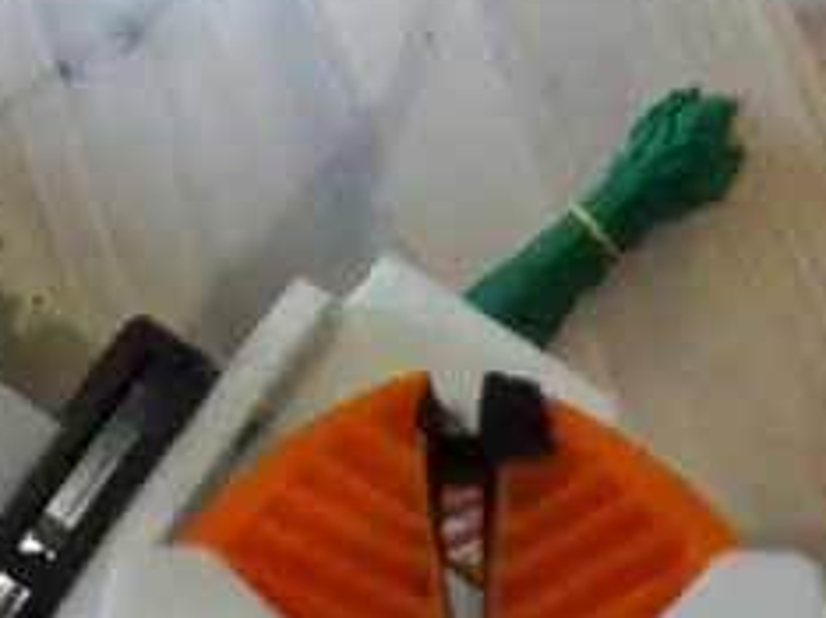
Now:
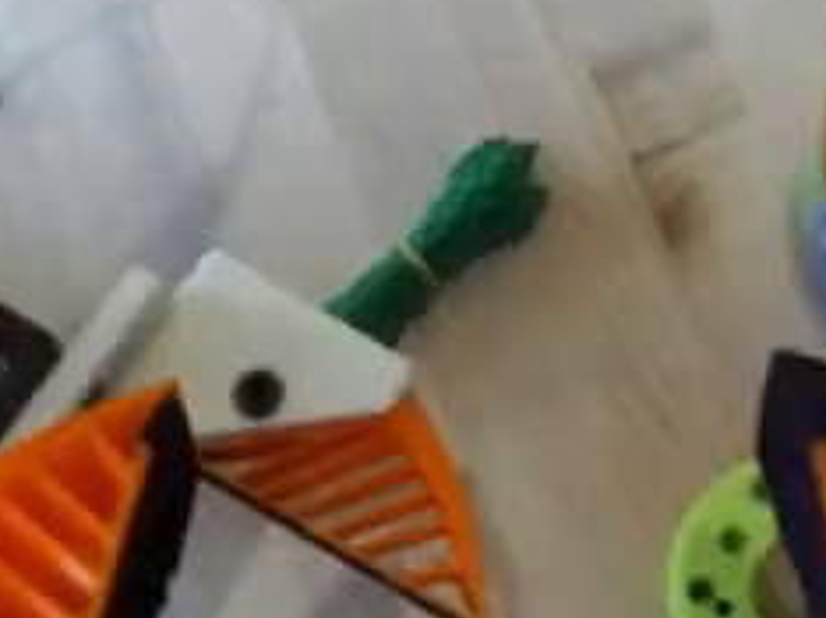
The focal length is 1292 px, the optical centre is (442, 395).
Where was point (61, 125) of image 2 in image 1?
[206, 62]
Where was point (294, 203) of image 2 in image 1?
[457, 156]
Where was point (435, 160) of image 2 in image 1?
[616, 109]
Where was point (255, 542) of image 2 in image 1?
hidden
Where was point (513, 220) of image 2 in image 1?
[705, 184]
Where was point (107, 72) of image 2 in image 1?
[257, 4]
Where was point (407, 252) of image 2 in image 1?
[584, 218]
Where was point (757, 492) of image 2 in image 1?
out of view
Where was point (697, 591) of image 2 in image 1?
out of view
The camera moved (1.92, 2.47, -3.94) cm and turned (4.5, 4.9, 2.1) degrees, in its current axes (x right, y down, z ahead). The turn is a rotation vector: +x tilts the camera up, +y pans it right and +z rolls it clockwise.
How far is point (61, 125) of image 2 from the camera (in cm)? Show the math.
Match in image 1: (206, 62)
Lens distortion: small
Without the rotation = (206, 62) rotated by (-4.5, -4.9, -2.1) degrees = (84, 174)
Parallax in y = 174 - 125 = 49 px
Pixels from centre = 174 - 395 = -221 px
Depth = (focal length · move down - pixels from centre · move ahead) / parallax = (1292 · 2.47 - (-221) · (-3.94)) / 49 = (3191.24 - 870.74) / 49 = 2320.5 / 49 = 47.4 cm
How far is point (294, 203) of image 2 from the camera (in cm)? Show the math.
Match in image 1: (457, 156)
Lens distortion: small
Without the rotation = (457, 156) rotated by (-4.5, -4.9, -2.1) degrees = (340, 261)
Parallax in y = 261 - 203 = 58 px
Pixels from centre = 261 - 395 = -134 px
Depth = (focal length · move down - pixels from centre · move ahead) / parallax = (1292 · 2.47 - (-134) · (-3.94)) / 58 = (3191.24 - 527.96) / 58 = 2663.28 / 58 = 45.9 cm
